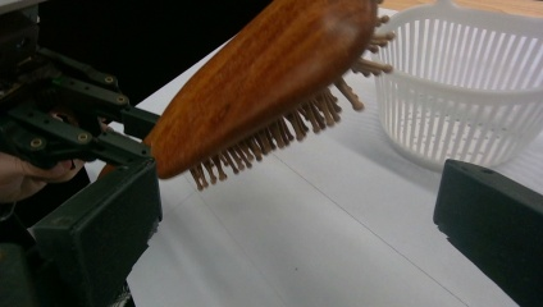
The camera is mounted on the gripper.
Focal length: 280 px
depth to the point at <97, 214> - 61 millimetres
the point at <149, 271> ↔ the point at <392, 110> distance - 280 millimetres
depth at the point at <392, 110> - 241 millimetres
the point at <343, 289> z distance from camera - 214 millimetres
